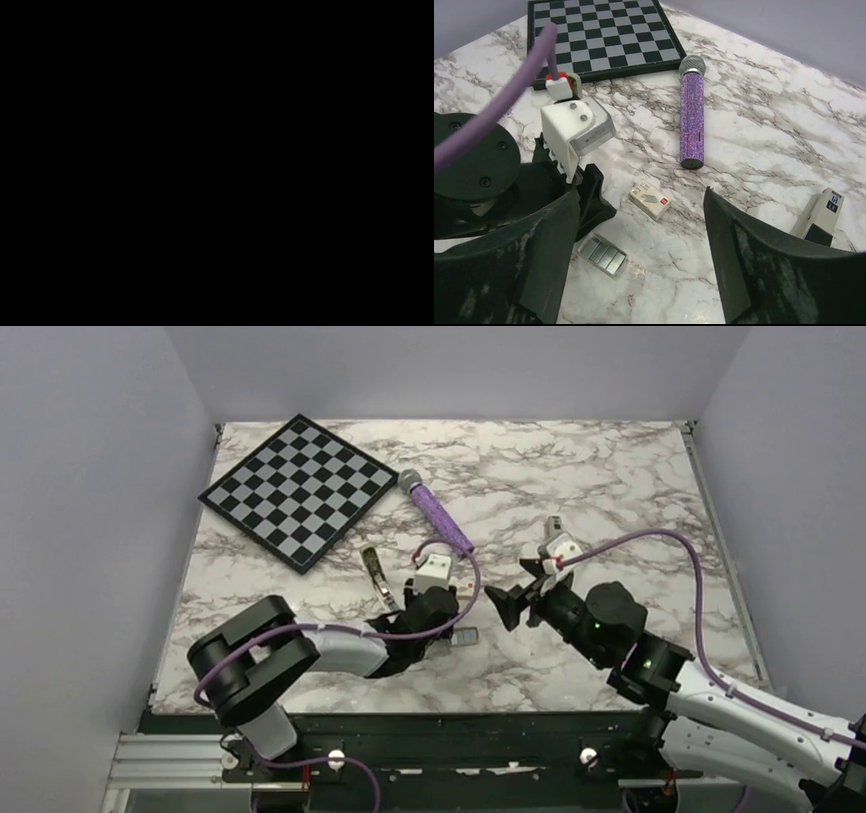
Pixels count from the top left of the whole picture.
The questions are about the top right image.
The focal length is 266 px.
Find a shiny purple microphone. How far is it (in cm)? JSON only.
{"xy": [691, 111], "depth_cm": 43.0}
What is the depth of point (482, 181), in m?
0.15
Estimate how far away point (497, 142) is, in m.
0.17
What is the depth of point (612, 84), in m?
0.52
